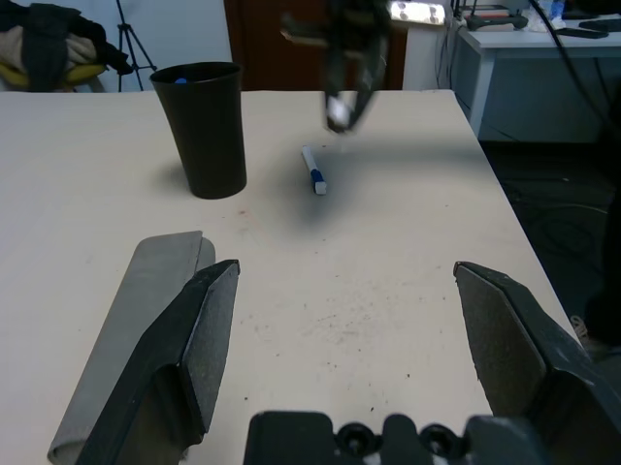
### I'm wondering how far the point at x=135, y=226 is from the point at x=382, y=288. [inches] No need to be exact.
9

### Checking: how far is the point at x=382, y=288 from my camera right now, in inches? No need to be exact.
10

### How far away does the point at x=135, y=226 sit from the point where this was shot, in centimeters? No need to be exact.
35

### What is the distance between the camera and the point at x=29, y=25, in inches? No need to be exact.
52

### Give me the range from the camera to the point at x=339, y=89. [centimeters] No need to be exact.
28

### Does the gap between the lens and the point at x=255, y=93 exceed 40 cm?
Yes.

